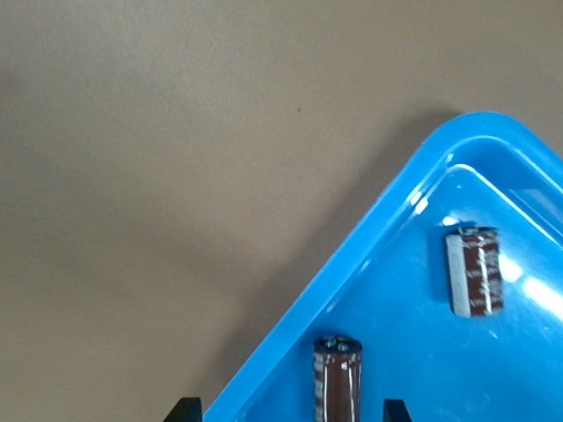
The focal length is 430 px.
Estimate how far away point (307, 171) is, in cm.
24.7
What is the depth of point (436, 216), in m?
0.251
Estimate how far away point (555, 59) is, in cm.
23.7
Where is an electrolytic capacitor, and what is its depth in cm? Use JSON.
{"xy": [336, 392], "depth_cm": 24.3}
